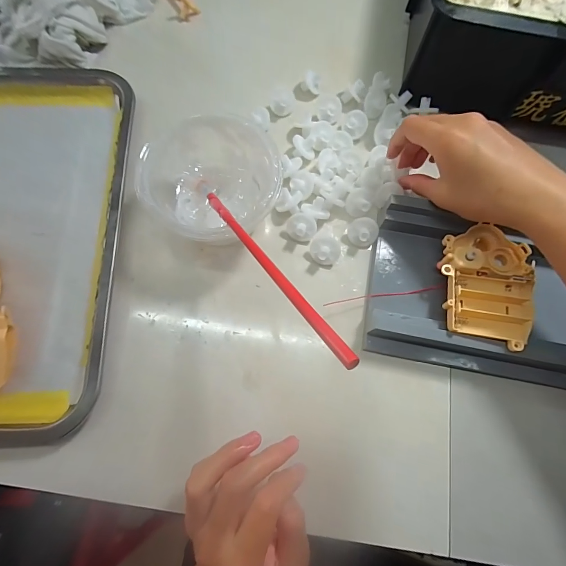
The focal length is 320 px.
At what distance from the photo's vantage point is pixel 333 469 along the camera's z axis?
10.18 inches

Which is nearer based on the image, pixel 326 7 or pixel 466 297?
pixel 466 297

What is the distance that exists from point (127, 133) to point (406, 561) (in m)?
0.56

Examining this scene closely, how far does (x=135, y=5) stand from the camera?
370 millimetres

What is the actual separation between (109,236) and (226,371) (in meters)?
0.16

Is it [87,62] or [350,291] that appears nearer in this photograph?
[350,291]

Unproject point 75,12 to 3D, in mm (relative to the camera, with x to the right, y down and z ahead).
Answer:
(-215, -280, 327)

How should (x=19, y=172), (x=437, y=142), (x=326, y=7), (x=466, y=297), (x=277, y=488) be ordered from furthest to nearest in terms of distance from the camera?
(x=326, y=7), (x=19, y=172), (x=466, y=297), (x=437, y=142), (x=277, y=488)

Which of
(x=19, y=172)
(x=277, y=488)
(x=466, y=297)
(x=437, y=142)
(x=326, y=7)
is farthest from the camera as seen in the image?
(x=326, y=7)

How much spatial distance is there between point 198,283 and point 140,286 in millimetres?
51

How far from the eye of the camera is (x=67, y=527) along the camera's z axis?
0.47 m

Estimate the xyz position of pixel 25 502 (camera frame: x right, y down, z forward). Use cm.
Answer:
(-37.7, 32.2, 46.4)

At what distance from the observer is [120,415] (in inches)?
10.00

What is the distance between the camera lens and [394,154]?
0.976ft

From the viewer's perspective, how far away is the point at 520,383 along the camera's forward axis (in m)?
0.28

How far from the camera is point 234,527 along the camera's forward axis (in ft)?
0.61

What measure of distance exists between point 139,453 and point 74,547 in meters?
0.38

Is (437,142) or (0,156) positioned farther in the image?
(0,156)

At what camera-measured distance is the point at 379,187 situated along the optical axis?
30.8 centimetres

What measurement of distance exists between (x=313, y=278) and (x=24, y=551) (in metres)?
0.58

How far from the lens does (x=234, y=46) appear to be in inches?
15.00

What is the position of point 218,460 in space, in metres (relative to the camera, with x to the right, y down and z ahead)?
(-0.040, 0.109, 0.195)

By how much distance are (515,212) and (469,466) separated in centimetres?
20.4
